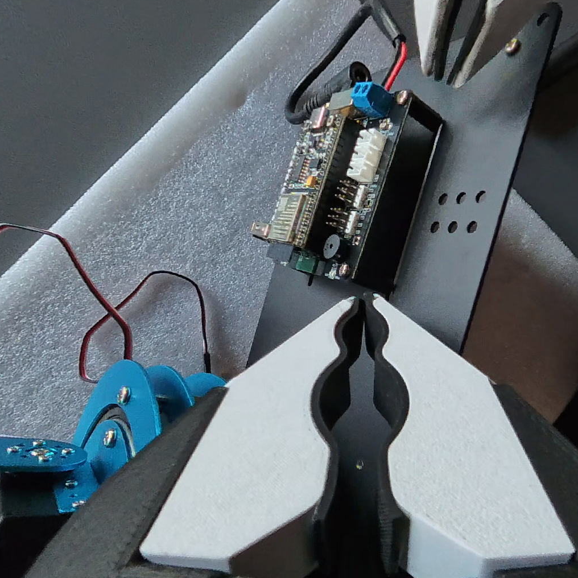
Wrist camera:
1. The black metal plate @ [477, 221] is less than 200mm from camera, true? True or false?
true
2. Am I right that pixel [533, 229] is closer to the camera than pixel [329, 439], or not? True or false?
false
3. what is distance of pixel [284, 102] to the camera
Its depth is about 248mm.
4. Pixel [451, 471] or pixel [54, 407]: which one is farther away from the camera?
Pixel [54, 407] lies farther out.
